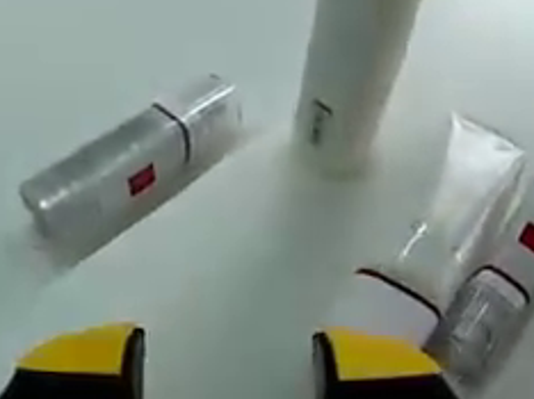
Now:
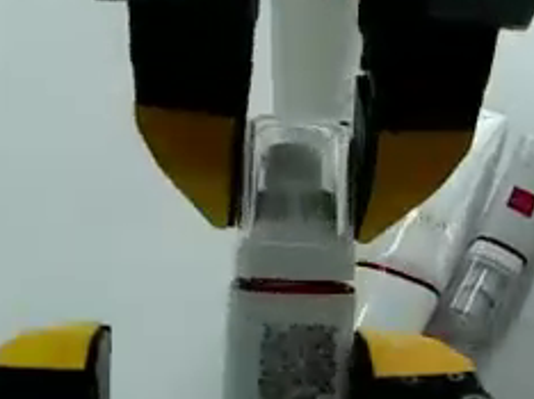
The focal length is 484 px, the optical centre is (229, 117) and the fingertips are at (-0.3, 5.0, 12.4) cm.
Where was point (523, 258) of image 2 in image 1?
[527, 296]
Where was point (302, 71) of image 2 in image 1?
[345, 58]
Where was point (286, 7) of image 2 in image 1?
out of view
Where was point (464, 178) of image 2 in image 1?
[478, 205]
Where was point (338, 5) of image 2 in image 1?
out of view
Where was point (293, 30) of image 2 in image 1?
[342, 12]
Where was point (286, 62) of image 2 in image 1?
[330, 44]
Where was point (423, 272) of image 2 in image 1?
[427, 291]
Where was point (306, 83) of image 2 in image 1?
[347, 71]
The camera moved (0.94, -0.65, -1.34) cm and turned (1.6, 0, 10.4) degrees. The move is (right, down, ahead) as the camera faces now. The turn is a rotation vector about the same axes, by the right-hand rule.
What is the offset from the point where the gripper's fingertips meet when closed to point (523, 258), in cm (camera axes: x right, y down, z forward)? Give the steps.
In image 1: (527, 296)
Lens distortion: too large to triangulate
Depth ~ 18.1 cm
Right of the camera ~ 13.2 cm
Down from the camera ~ 6.3 cm
From the fingertips = (right, down, depth) - fingertips = (13.2, 6.3, 18.1) - (-0.3, 5.0, 12.4) = (13.5, 1.3, 5.7) cm
Between the fingers? no
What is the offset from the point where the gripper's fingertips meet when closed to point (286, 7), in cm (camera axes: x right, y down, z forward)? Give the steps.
In image 1: out of view, so can't triangulate
Depth ~ 19.9 cm
Right of the camera = (x - centre x) * depth / focal length = (286 - 229) * 19.9 / 484 = 2.3 cm
Down from the camera = (y - centre y) * depth / focal length = (7 - 117) * 19.9 / 484 = -4.5 cm
From the fingertips = (right, down, depth) - fingertips = (2.3, -4.5, 19.9) - (-0.3, 5.0, 12.4) = (2.6, -9.5, 7.5) cm
Between the fingers? no
